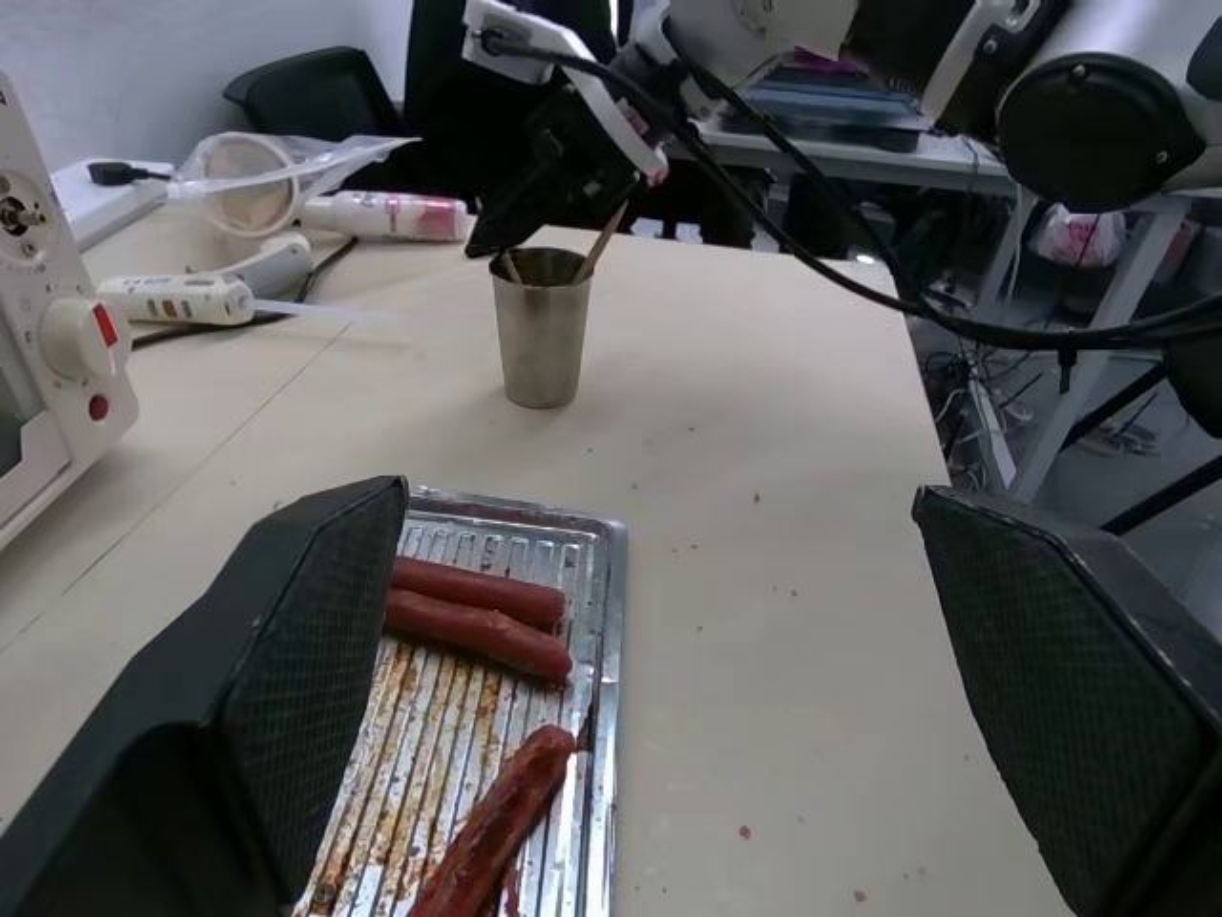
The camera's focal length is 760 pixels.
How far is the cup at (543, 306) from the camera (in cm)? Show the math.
Physical span ≈ 9.3 cm
Edge pixels: (536, 251), (556, 405)
Apparent span = √((556 - 536)² + (405 - 251)²) = 155 px
Depth = focal length · physical span / apparent span = 760 · 9.3 / 155 = 45.6 cm
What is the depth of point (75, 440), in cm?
33.5
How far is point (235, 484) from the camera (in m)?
0.388
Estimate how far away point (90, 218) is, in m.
0.624
